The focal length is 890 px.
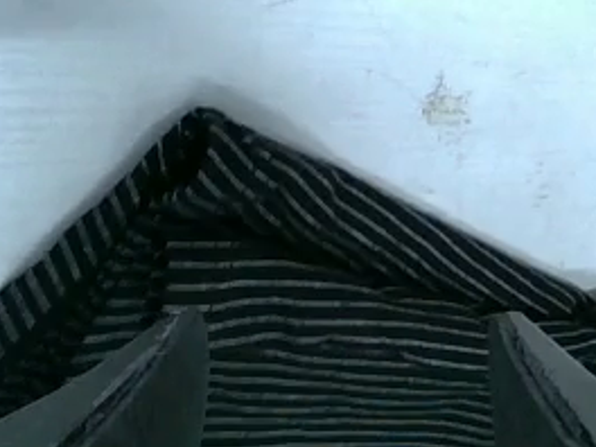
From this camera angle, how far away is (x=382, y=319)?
0.884ft

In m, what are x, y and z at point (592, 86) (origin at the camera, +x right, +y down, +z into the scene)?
(0.091, -0.042, 0.267)

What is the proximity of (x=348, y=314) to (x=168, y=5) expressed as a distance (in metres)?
0.109

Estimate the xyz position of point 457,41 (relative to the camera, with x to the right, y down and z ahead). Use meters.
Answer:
(0.043, -0.049, 0.235)

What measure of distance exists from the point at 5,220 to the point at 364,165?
0.307 feet

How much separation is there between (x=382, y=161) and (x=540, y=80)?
0.055 metres

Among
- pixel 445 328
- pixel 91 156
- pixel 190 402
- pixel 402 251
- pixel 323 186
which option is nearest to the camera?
pixel 190 402

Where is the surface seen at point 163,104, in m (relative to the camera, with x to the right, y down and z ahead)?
(-0.031, -0.027, 0.210)

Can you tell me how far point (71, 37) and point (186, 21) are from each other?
25 millimetres

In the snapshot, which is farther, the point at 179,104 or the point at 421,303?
the point at 421,303

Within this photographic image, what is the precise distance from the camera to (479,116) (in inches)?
9.98

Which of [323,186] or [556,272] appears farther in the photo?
[556,272]

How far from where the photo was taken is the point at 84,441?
0.093 meters

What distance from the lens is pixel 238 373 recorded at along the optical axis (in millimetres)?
258

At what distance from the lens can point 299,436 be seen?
28.5 centimetres

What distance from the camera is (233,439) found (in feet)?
0.895

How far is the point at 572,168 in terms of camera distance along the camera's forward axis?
283mm

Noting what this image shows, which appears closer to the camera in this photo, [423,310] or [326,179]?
[326,179]

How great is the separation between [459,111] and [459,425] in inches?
4.92

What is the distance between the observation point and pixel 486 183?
270 millimetres

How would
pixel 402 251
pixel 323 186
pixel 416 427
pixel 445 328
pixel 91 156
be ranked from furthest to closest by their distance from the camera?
pixel 416 427, pixel 445 328, pixel 402 251, pixel 323 186, pixel 91 156

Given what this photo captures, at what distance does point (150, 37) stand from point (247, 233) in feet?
0.195

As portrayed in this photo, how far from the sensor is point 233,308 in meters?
0.242
